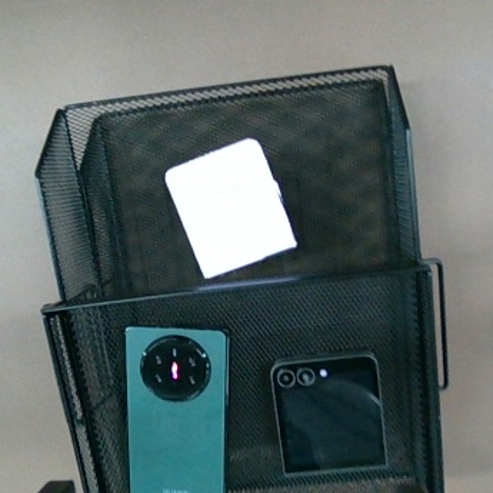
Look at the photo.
dist the pale lilac-white phone at [232, 207] to the small black phone at [327, 413]	160 mm.
width of the small black phone at [327, 413]	71 mm.
the pale lilac-white phone at [232, 207] est. width	75 mm.
the small black phone at [327, 413] depth value	375 mm.
the longer green phone at [176, 430] distance from viewpoint	384 mm.
